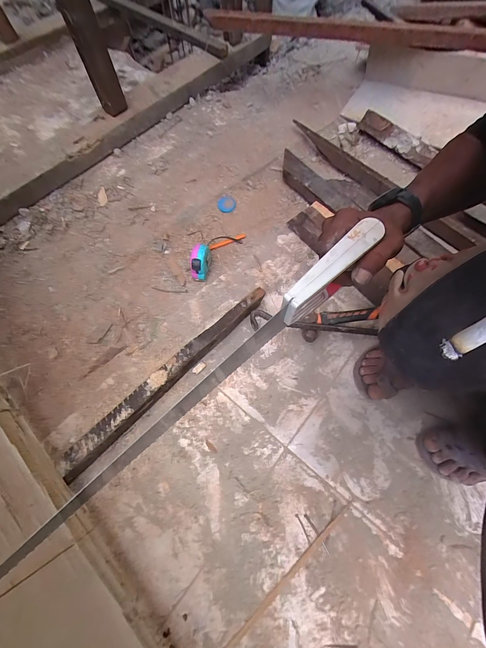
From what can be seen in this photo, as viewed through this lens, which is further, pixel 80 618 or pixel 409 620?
pixel 409 620

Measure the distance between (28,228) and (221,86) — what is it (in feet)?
3.33

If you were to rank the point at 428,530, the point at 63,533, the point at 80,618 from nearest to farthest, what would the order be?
the point at 80,618 → the point at 63,533 → the point at 428,530

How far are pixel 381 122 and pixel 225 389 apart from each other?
3.061 feet

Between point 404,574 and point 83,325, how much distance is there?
831mm

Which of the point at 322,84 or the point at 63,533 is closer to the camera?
the point at 63,533

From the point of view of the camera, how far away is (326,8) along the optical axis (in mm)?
1293

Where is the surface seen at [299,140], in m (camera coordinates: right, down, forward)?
(0.187, -0.603, 0.892)

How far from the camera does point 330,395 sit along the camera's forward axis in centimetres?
59.3

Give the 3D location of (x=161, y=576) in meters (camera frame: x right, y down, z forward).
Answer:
(-0.144, 0.446, 0.479)

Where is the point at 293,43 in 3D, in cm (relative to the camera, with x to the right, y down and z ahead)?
(22.7, -125.7, 121.5)

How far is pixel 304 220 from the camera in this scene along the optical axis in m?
0.70

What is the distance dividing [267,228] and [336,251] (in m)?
0.55

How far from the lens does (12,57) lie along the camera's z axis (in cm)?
106.1

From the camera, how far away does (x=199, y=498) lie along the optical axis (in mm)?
526

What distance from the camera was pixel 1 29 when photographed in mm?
1051

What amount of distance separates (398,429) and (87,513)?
0.63m

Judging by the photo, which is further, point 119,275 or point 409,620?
point 119,275

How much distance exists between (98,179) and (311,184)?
2.142 feet

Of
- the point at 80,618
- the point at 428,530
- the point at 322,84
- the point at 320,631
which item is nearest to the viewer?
the point at 80,618

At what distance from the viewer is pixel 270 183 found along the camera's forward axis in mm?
851

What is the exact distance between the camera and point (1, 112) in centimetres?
98.3

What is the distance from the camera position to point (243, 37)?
3.190 ft
